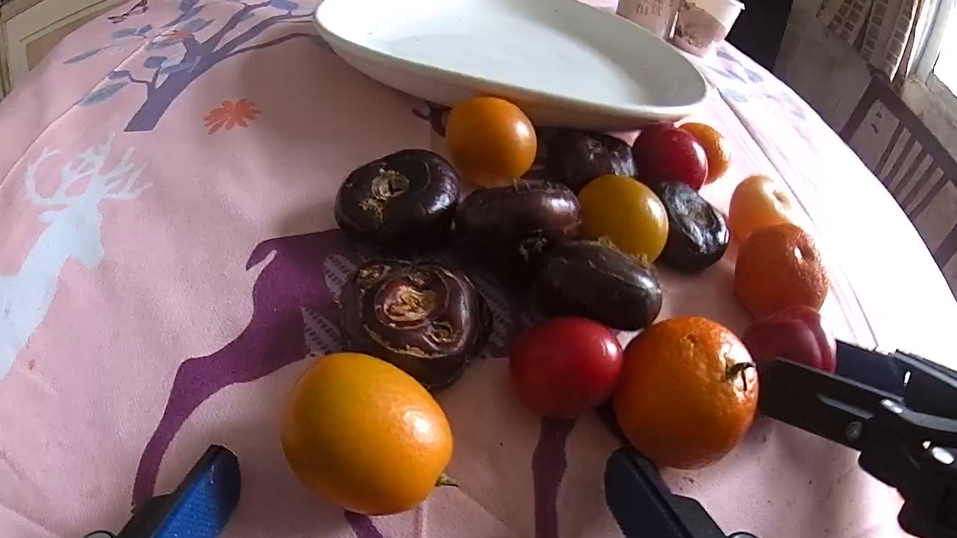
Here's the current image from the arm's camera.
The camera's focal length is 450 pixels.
From this vantage point, how far off is the white plate, in mm? Leave out the unit.
261

From this vantage point, how far off is the cloth located at [110, 297], in mm? Leave out the unit.
139

From this vantage point, how far off is the dark chestnut-like fruit located at [400, 199], in mm? Leave out the unit.
147

From this vantage point, how far off is the small orange fruit located at [364, 431], in mm? Leave out the unit.
88

